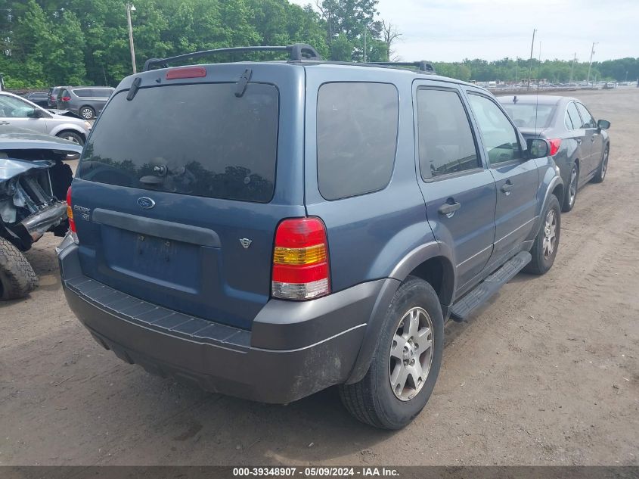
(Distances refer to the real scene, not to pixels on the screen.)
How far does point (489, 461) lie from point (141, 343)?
1.92 m

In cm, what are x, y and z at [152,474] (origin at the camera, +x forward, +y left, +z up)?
(262, 85, -120)

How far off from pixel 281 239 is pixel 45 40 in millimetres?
39567

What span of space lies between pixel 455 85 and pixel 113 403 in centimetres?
316

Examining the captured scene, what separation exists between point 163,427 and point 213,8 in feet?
141

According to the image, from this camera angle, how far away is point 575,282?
5273 mm

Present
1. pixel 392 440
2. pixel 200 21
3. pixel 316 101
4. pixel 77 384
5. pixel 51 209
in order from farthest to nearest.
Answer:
pixel 200 21, pixel 51 209, pixel 77 384, pixel 392 440, pixel 316 101

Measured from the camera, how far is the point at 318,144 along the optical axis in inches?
93.9

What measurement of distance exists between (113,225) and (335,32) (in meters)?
58.1

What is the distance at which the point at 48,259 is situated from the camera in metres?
6.07

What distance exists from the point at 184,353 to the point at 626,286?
181 inches

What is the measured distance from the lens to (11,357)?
12.5ft

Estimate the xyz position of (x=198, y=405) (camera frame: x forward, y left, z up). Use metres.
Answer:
(3.24, 0.76, -1.05)

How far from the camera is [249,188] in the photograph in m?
2.36

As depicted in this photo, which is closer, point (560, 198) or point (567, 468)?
point (567, 468)

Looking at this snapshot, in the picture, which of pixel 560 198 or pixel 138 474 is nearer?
pixel 138 474

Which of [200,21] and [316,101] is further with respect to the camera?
[200,21]

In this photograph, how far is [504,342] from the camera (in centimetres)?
403

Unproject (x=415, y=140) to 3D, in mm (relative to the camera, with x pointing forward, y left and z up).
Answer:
(3006, -562, 580)

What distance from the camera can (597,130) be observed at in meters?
9.14

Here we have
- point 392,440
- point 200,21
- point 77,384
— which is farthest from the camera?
point 200,21

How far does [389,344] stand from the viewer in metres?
2.72

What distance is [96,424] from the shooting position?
3.05 m
